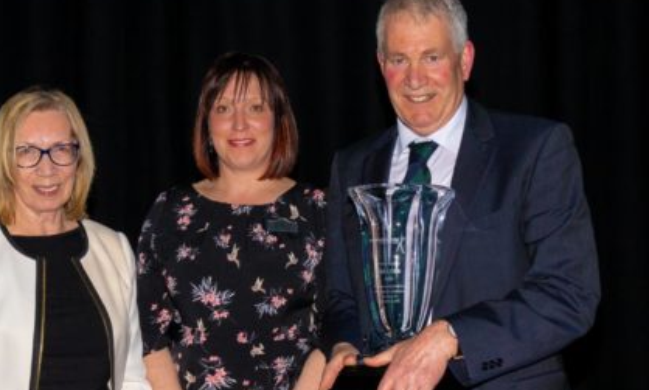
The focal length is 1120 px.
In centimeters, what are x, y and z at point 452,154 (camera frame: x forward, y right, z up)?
(237, 27, 8)

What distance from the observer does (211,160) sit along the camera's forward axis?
10.6ft

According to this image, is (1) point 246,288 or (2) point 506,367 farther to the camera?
(1) point 246,288

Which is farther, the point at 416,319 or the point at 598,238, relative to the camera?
the point at 598,238

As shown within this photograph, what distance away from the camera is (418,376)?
2.05 meters

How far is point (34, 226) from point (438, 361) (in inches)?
43.4

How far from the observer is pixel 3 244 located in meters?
2.57

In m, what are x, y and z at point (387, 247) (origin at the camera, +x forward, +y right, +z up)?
(2.24, 0.13, -0.11)

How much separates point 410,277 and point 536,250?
251 millimetres

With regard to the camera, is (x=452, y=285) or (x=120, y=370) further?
(x=120, y=370)

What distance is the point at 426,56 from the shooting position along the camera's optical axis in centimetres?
237

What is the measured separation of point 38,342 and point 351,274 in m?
0.73

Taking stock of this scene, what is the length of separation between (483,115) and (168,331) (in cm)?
114

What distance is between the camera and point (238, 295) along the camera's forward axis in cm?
294

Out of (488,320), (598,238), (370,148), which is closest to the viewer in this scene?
(488,320)

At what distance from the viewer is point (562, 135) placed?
2.27m

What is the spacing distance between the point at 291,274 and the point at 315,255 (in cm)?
9

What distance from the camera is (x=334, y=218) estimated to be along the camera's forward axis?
8.42 ft

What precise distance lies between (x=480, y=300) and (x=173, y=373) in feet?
3.50

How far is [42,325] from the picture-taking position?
2.51m

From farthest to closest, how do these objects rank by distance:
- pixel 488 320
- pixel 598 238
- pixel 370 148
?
pixel 598 238 → pixel 370 148 → pixel 488 320

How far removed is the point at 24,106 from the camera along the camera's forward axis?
265 centimetres

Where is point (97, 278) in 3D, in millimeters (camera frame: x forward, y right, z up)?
(2650, -544, -200)
